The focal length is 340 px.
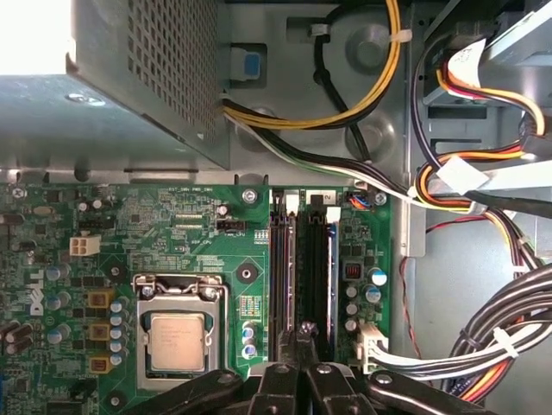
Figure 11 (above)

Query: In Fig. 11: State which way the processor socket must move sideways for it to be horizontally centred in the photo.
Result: right
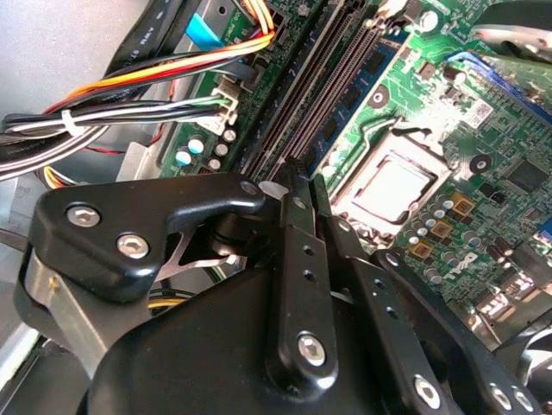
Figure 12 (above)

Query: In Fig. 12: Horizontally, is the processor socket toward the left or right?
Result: right
